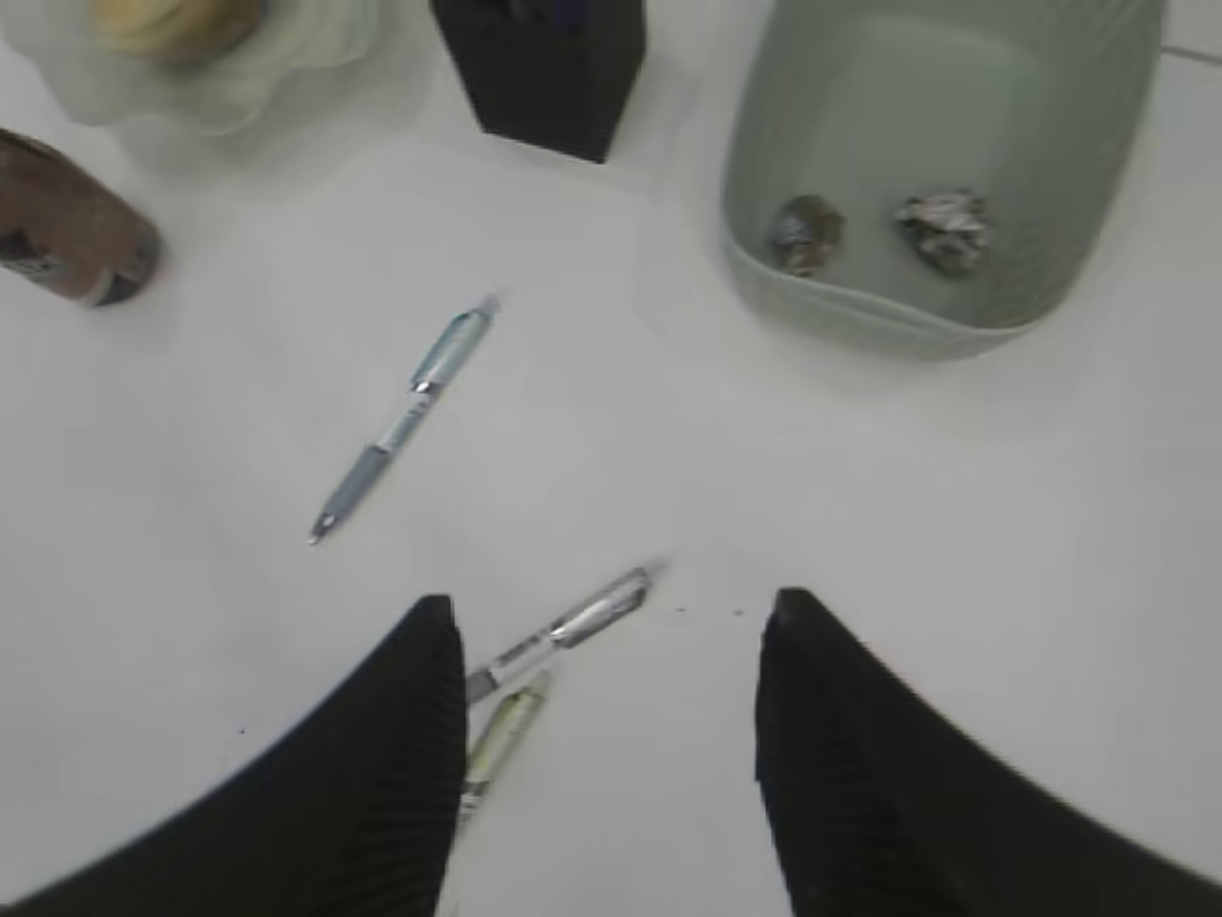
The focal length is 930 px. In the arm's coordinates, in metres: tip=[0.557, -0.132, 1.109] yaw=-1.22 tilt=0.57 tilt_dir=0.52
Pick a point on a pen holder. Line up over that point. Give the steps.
Pen holder: at (548, 67)
Spot straight below the gripper: (670, 568)
Error right in the image: about -0.048 m
Error up in the image: about 0.222 m
Image right, in the arm's axes = (cos(yaw), sin(yaw)) = (cos(-1.22), sin(-1.22)) = (0.344, -0.939)
Image up, in the arm's axes = (-sin(yaw), cos(yaw)) = (0.939, 0.344)
Move = error right * image right + error up * image up = -0.048 * (0.344, -0.939) + 0.222 * (0.939, 0.344) = (0.192, 0.121) m
Goal = tip + move = (0.557, -0.132) + (0.192, 0.121) = (0.749, -0.011) m
Distance to move = sqrt(0.192^2 + 0.121^2) = 0.227 m
Lined up before the move (within 0.02 m)? 0.227 >= 0.02, so no
